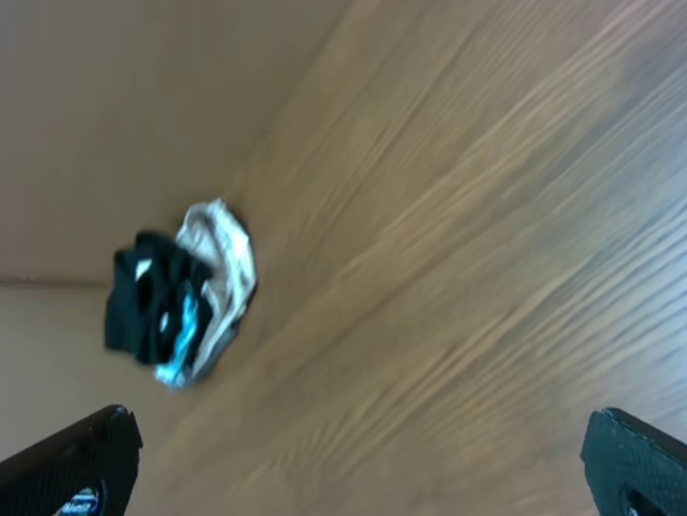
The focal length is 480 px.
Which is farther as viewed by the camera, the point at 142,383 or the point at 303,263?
the point at 142,383

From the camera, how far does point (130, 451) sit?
0.094 metres

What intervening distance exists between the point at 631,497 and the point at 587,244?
0.320 metres

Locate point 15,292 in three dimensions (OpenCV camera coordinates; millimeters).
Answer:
(-696, 72, 1036)

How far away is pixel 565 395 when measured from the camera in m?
0.359

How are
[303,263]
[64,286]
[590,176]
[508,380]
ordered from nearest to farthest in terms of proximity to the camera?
[590,176], [508,380], [303,263], [64,286]

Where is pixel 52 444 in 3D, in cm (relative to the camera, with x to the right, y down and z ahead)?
(-4.5, 2.9, 7.5)

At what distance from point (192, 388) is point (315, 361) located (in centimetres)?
42.9

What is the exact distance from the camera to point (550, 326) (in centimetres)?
37.8

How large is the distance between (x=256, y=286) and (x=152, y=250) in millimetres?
199

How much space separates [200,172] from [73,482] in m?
0.889

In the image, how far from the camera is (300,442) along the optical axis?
2.060ft

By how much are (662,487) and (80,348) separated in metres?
1.183

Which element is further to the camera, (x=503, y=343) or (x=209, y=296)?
(x=209, y=296)

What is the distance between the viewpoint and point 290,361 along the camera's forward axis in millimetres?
679

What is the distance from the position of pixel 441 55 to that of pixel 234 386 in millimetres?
594

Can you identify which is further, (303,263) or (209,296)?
(209,296)

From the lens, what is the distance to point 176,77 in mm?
740

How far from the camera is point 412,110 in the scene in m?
0.553

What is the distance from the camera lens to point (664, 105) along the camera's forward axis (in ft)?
1.094

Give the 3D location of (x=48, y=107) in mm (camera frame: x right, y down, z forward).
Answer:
(-441, -225, 726)

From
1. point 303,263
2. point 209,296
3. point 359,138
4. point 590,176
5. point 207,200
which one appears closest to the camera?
point 590,176

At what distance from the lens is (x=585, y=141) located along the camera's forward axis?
37.8cm
